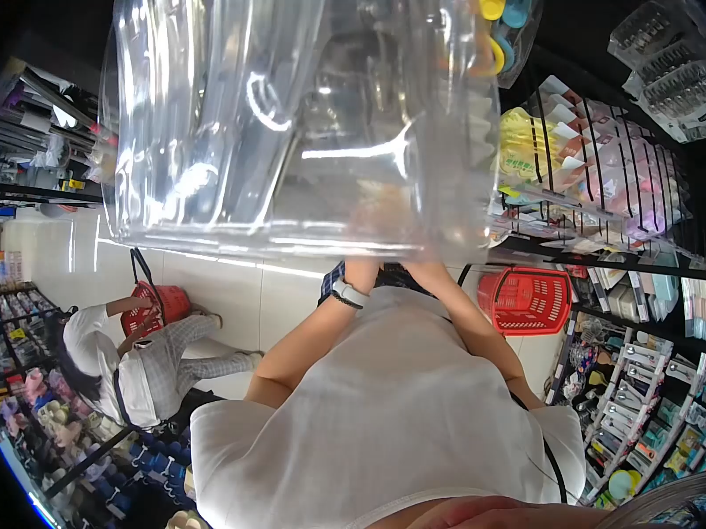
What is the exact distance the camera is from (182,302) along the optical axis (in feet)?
4.587

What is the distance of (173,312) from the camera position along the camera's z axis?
1286mm

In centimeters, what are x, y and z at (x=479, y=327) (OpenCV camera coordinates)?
(20.0, 10.2, 39.2)

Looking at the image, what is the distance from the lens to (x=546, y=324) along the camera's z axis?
1177mm

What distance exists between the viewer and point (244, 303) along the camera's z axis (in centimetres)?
156.9

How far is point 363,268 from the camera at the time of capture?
369 mm

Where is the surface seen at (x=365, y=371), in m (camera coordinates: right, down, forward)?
(0.011, 0.110, 0.262)

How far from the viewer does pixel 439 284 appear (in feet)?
1.334

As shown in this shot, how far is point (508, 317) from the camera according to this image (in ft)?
4.156

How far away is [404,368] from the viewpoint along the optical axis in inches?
10.42

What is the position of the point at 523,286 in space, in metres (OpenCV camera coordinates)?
(1.034, 0.135, 1.412)

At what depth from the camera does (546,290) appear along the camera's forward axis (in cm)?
128.0
